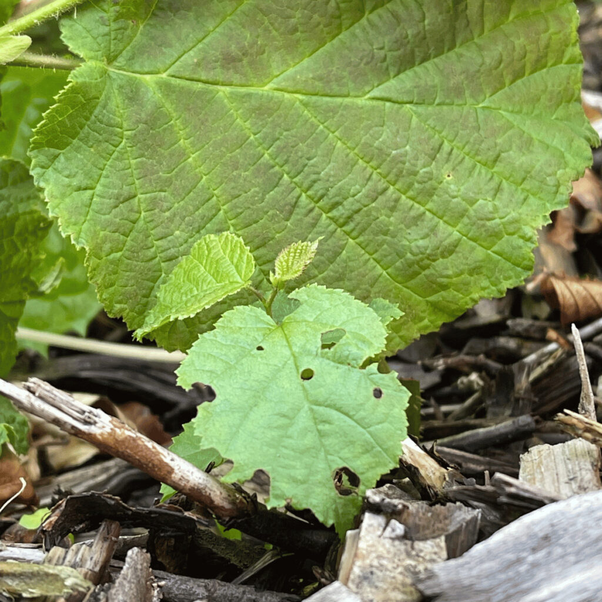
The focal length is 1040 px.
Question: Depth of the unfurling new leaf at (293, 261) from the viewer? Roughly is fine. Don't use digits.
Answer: Twenty-two centimetres

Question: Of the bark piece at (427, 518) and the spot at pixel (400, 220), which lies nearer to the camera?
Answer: The bark piece at (427, 518)

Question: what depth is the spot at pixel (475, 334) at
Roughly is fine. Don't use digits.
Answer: Thirty-one centimetres

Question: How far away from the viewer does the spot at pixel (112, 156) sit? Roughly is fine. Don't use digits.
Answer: Twenty-four centimetres

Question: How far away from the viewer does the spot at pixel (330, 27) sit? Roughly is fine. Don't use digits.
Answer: Twenty-five centimetres

